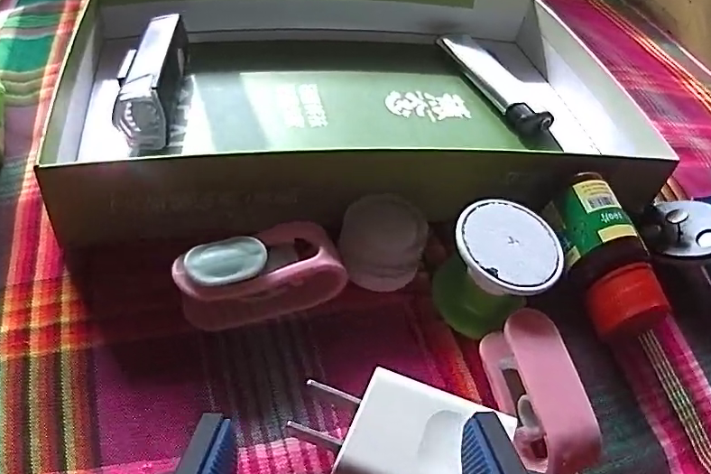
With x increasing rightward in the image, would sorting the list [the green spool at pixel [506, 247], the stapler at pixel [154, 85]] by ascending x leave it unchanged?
No.
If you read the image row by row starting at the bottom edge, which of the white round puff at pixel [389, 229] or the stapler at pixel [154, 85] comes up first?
The white round puff.
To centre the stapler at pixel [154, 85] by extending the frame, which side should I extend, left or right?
Left.
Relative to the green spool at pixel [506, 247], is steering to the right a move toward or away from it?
Toward.
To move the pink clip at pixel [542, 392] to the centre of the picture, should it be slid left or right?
Left.
